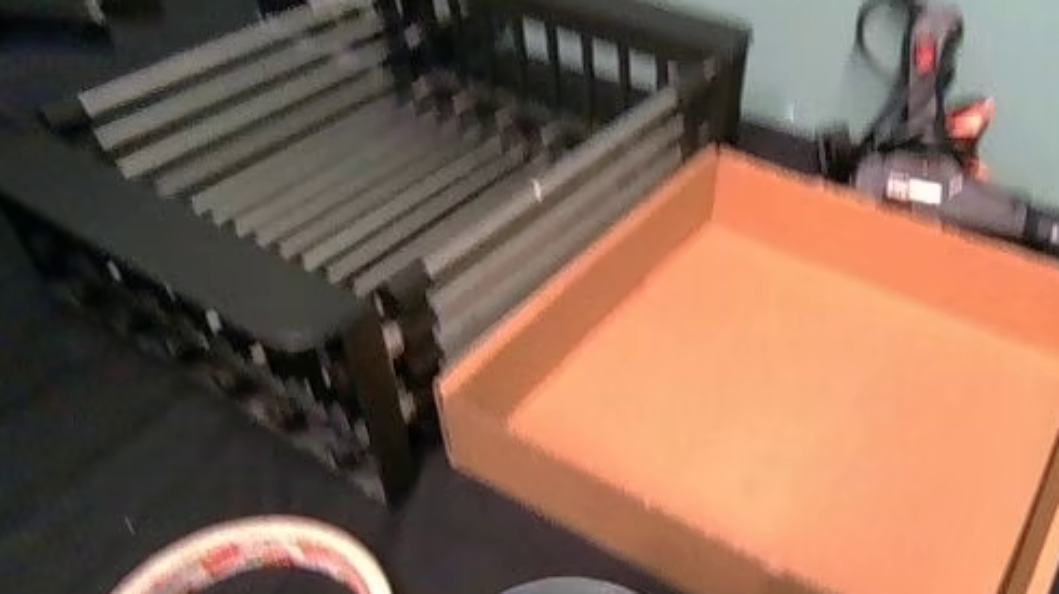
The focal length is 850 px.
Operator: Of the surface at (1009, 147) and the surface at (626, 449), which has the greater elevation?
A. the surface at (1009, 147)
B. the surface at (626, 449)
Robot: A.
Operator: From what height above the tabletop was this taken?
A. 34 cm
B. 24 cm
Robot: B.
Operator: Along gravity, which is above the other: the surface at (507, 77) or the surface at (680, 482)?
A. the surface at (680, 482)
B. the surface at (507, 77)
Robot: B.
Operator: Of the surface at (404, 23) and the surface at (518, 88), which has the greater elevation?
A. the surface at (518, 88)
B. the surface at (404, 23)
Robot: B.
